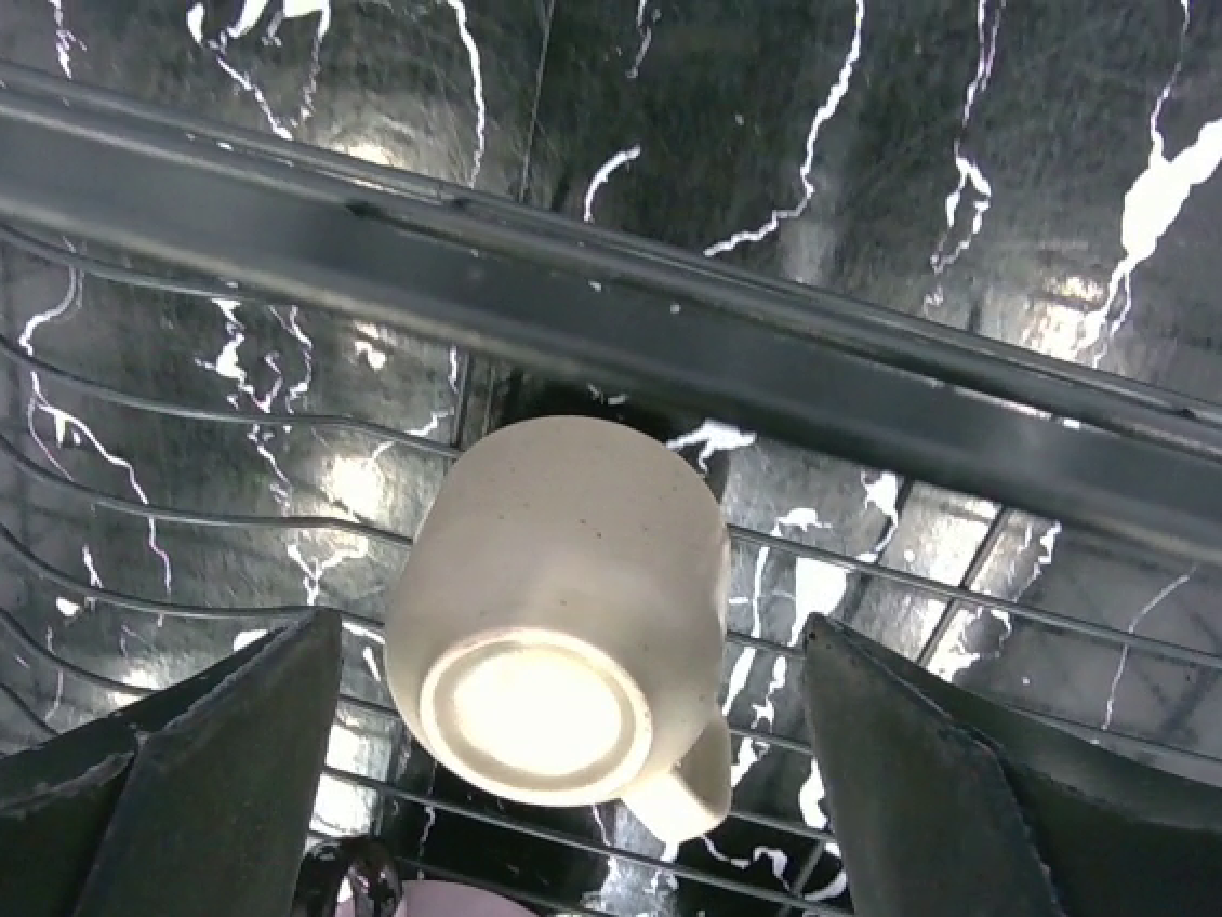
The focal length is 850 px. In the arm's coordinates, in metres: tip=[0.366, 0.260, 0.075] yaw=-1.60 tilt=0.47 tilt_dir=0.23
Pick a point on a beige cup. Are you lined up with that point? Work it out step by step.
Beige cup: pixel (554, 632)
Spot straight below the gripper: (565, 638)
Gap right in the image ≈ 0.001 m
Gap up in the image ≈ 0.011 m
Image right, in the arm's axes = (cos(yaw), sin(yaw)) = (cos(-1.60), sin(-1.60)) = (-0.029, -1.000)
Image up, in the arm's axes = (-sin(yaw), cos(yaw)) = (1.000, -0.029)
Move = gap right * image right + gap up * image up = 0.001 * (-0.029, -1.000) + 0.011 * (1.000, -0.029) = (0.011, -0.001) m
Goal = tip + move = (0.366, 0.260) + (0.011, -0.001) = (0.377, 0.259) m
Distance to move = sqrt(0.011^2 + (-0.001)^2) = 0.011 m
Lined up (within 0.02 m)? 0.011 < 0.02, so yes
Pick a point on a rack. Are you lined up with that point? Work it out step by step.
Rack: pixel (70, 182)
Spot straight below the gripper: (565, 638)
Gap right in the image ≈ -0.119 m
Gap up in the image ≈ 0.074 m
Image right, in the arm's axes = (cos(yaw), sin(yaw)) = (cos(-1.60), sin(-1.60)) = (-0.029, -1.000)
Image up, in the arm's axes = (-sin(yaw), cos(yaw)) = (1.000, -0.029)
Move = gap right * image right + gap up * image up = -0.119 * (-0.029, -1.000) + 0.074 * (1.000, -0.029) = (0.077, 0.117) m
Goal = tip + move = (0.366, 0.260) + (0.077, 0.117) = (0.443, 0.377) m
Distance to move = sqrt(0.077^2 + 0.117^2) = 0.140 m
Lined up (within 0.02 m)? 0.140 >= 0.02, so no
